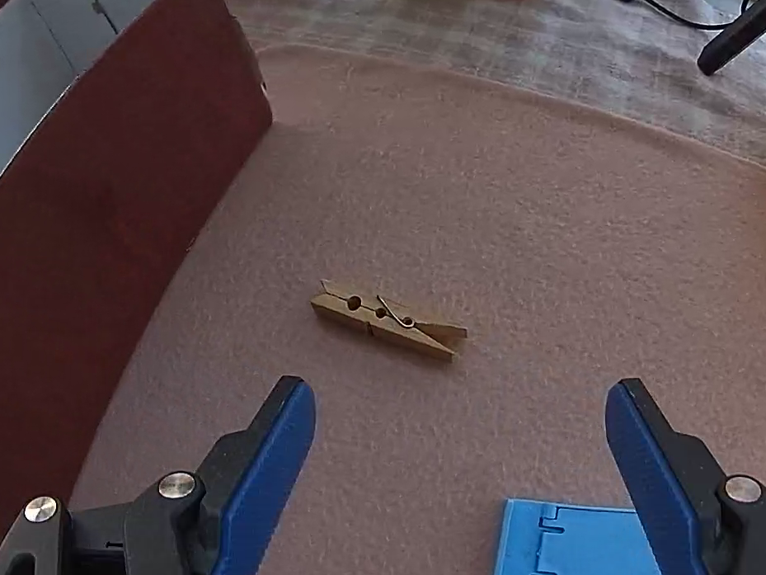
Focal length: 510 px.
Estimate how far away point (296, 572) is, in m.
0.15
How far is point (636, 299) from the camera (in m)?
0.20
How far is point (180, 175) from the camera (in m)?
0.19
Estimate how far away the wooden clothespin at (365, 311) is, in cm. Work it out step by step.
Actual span ~ 5.1 cm
Edges: (319, 293), (445, 342)
Apparent span = sqrt((445 - 319)**2 + (342 - 293)**2) = 135 px
Depth = focal length * actual span / apparent span = 510 * 5.1 / 135 = 19.3 cm
